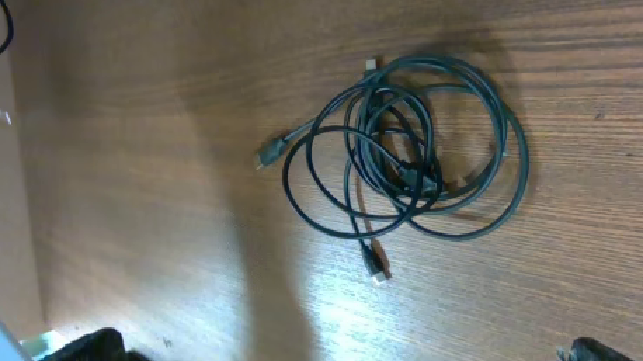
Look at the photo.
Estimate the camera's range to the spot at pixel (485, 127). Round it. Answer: approximately 26 cm
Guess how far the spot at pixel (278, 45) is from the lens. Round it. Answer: approximately 36 cm
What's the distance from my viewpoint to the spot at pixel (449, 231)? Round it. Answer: approximately 28 cm
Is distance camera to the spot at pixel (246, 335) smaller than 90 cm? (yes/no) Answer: yes
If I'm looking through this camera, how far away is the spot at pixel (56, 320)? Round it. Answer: approximately 83 cm
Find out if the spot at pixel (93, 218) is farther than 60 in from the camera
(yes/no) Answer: no
